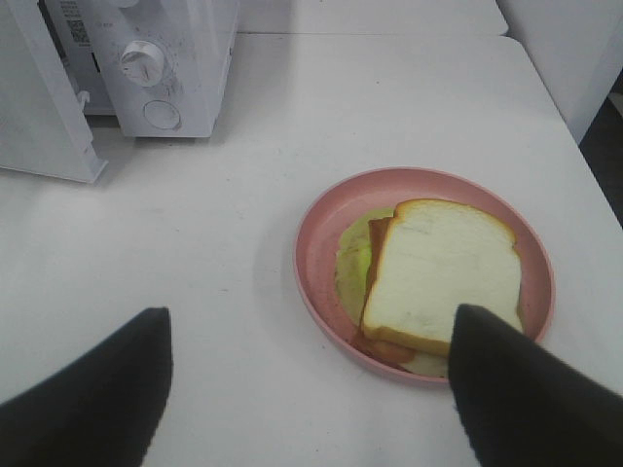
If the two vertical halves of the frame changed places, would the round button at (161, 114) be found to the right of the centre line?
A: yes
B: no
A: yes
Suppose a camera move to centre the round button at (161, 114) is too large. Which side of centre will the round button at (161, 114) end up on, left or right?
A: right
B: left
A: right
